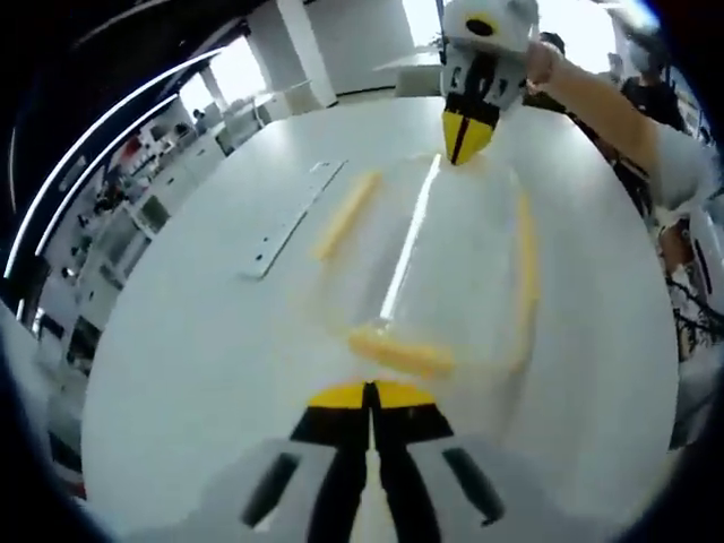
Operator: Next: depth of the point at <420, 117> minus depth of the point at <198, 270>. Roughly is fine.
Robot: The point at <420, 117> sits 0.15 metres further back.
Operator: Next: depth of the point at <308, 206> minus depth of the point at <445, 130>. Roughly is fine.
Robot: The point at <308, 206> sits 0.17 metres further back.
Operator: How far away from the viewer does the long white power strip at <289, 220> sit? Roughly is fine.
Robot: Looks like 0.34 metres.
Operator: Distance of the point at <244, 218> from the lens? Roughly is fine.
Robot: 0.39 metres from the camera.
